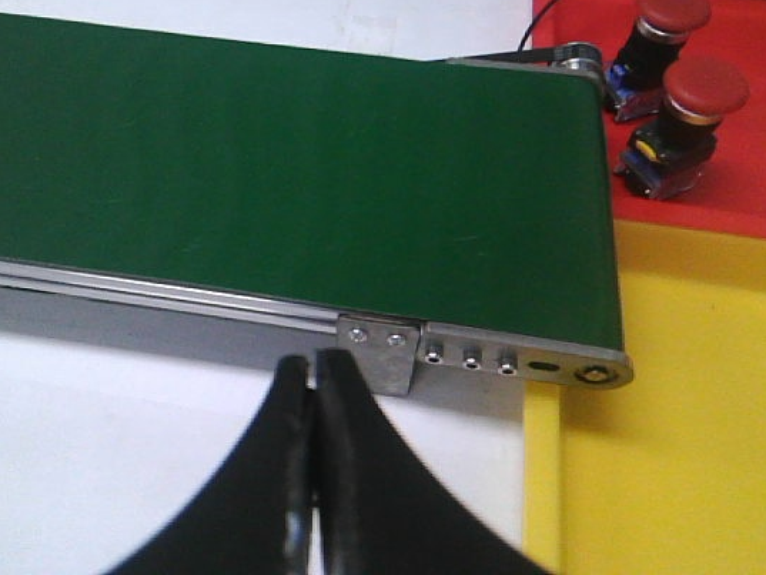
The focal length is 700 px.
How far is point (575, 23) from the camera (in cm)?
48.4
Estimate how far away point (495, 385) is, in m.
0.332
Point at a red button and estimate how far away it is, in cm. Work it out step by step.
Position in the image: (673, 7)
Edges: (638, 7), (709, 7)
Size in the image = 709 - 638 = 71 px
True size ≈ 3.6 cm
Distance from the camera = focal length * true size / size in the image = 700 * 3.6 / 71 = 35.5 cm
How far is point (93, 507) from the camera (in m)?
0.303
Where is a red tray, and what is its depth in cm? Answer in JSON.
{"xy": [731, 200], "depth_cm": 39.3}
